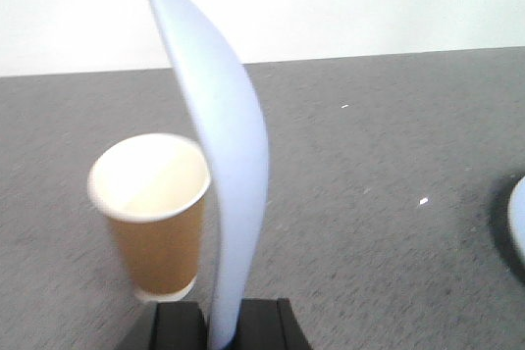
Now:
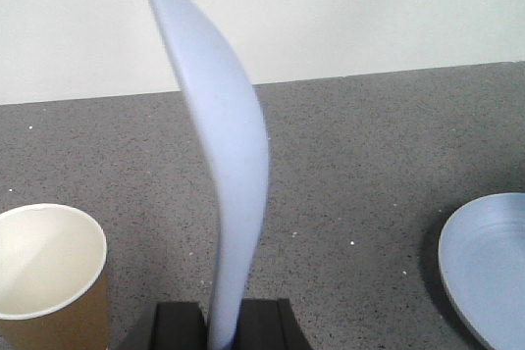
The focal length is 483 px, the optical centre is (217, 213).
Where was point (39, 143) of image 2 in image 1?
[134, 104]
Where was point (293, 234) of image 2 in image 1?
[366, 191]
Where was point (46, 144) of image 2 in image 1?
[140, 105]
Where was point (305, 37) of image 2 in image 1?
[384, 12]
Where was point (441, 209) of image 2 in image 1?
[513, 174]
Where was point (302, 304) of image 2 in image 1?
[373, 250]
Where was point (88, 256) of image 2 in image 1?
[192, 183]
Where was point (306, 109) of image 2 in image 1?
[381, 81]
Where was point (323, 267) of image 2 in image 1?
[394, 220]
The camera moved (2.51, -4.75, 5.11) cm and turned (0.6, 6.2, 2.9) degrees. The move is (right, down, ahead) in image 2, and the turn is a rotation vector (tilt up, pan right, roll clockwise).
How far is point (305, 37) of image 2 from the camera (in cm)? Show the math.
Match in image 1: (384, 12)
Lens distortion: small
With the camera's turn undone = (384, 12) rotated by (-0.6, -6.2, -2.9) degrees = (317, 17)
Disparity in y = 17 - 37 = -20 px
Pixels from centre = 17 - 213 = -196 px
Depth = (focal length × move down - pixels from centre × move ahead) / disparity = (483 × (-4.75) - (-196) × 5.11) / (-20) = (-2294.25 - (-1001.56)) / (-20) = -1292.69 / (-20) = 64.6 cm
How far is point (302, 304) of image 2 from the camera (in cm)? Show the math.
Match in image 1: (373, 250)
Lens distortion: small
With the camera's turn undone = (373, 250) rotated by (-0.6, -6.2, -2.9) degrees = (319, 248)
Disparity in y = 248 - 304 = -56 px
Pixels from centre = 248 - 213 = 35 px
Depth = (focal length × move down - pixels from centre × move ahead) / disparity = (483 × (-4.75) - 35 × 5.11) / (-56) = (-2294.25 - 178.85) / (-56) = -2473.1 / (-56) = 44.2 cm
